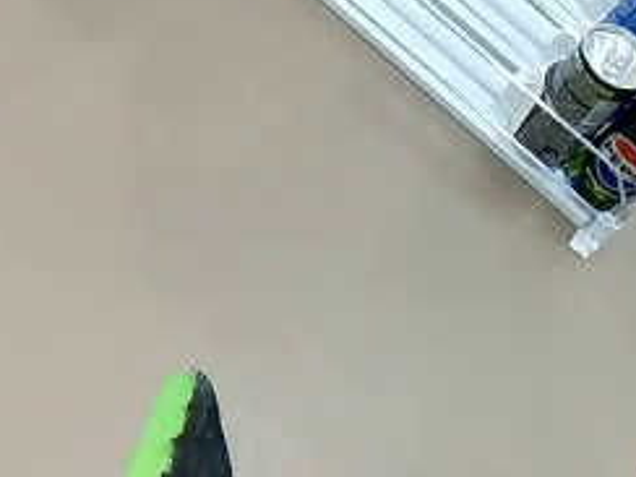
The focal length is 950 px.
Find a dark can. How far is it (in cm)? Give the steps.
Pixel: (600, 76)
Edges: (554, 66), (605, 119)
Apparent size = √((605 − 554)² + (119 − 66)²) = 74 px
Actual size ≈ 4.9 cm
Distance from the camera = focal length × actual size ÷ apparent size = 950 × 4.9 ÷ 74 = 62.9 cm
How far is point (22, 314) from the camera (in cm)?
51.6
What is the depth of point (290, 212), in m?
0.61
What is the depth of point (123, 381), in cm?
51.8
